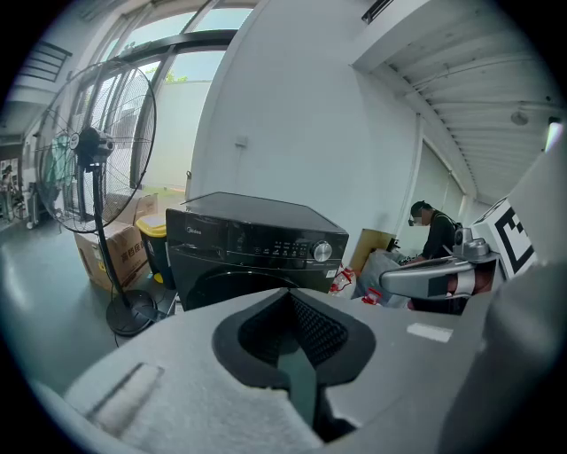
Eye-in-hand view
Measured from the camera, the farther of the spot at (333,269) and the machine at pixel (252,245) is the spot at (333,269).
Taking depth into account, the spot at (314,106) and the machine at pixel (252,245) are 120.0 centimeters apart.
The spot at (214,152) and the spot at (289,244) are 96.0 centimeters apart.
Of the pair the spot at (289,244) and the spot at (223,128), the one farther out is the spot at (223,128).
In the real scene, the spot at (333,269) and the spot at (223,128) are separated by 116.3 centimeters, point to point.
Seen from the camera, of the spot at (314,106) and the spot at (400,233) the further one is the spot at (400,233).
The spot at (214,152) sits 88.2 centimeters from the camera.
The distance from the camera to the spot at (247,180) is 98.8 centimeters.
